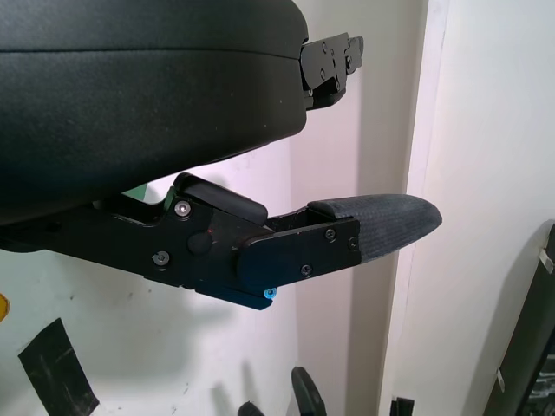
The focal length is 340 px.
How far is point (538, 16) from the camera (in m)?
0.476
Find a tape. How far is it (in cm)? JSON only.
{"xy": [56, 368], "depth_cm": 20.7}
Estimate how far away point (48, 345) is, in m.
0.200
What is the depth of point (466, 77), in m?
0.524
